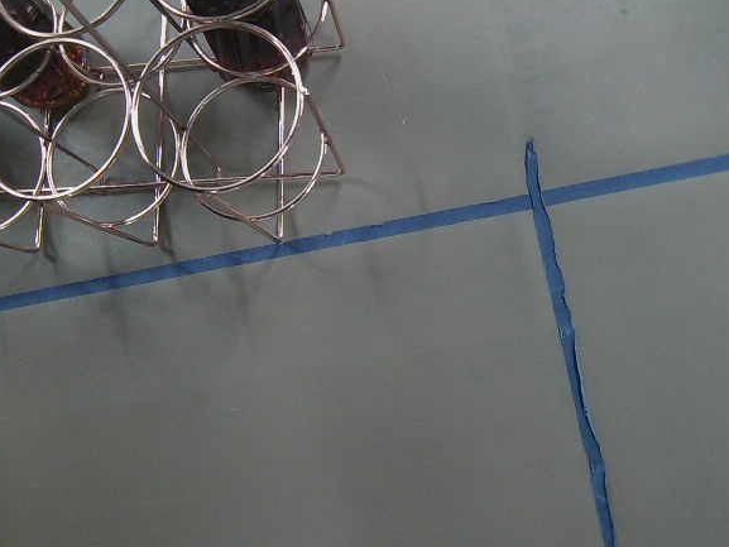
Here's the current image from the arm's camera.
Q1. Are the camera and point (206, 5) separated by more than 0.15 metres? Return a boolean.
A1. True

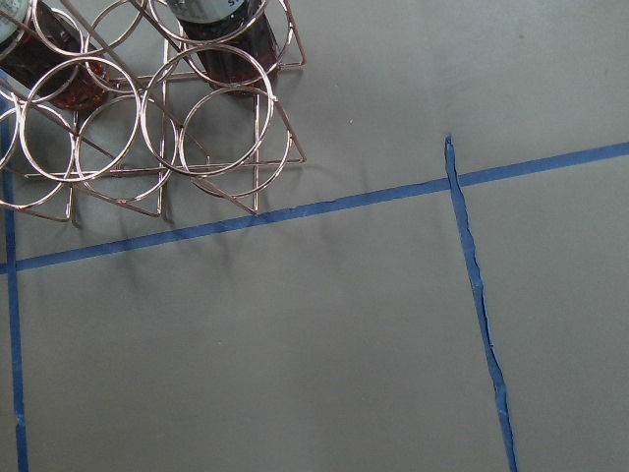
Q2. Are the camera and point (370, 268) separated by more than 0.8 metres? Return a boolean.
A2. False

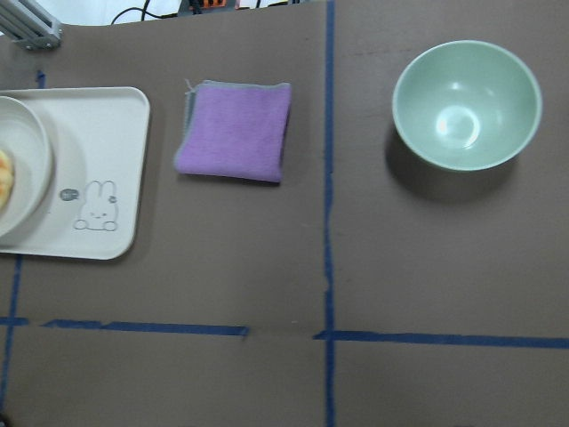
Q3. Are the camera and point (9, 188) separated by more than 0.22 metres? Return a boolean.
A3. True

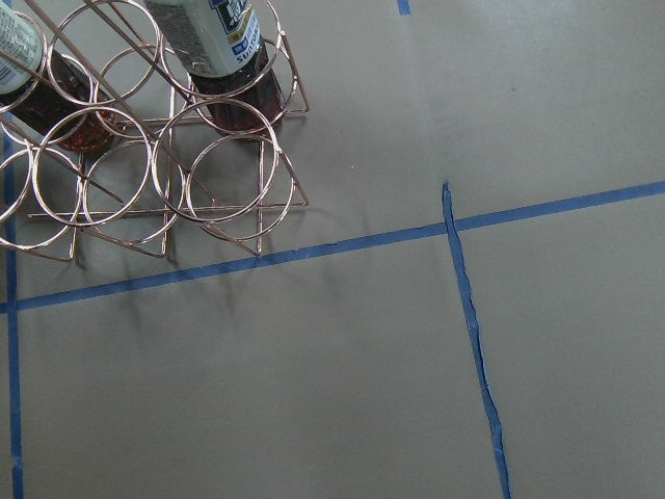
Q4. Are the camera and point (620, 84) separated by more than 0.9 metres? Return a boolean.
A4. False

